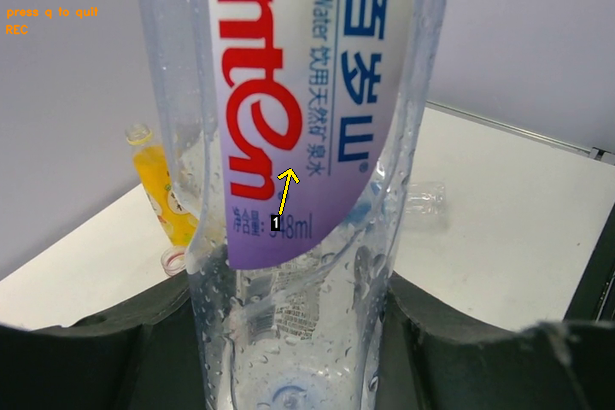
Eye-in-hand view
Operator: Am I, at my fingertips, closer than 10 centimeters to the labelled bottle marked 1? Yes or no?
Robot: Yes.
